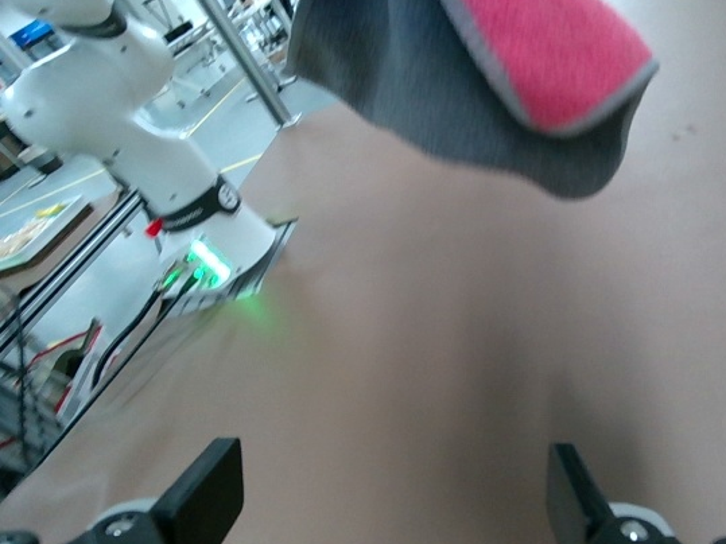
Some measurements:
**Left or right of the claw is the cloth near column 462, row 45?
A. left
B. right**
B

**What's the approach-axis offset to the cloth near column 462, row 45 from the fingertips?
A. 69 mm
B. 42 mm**
B

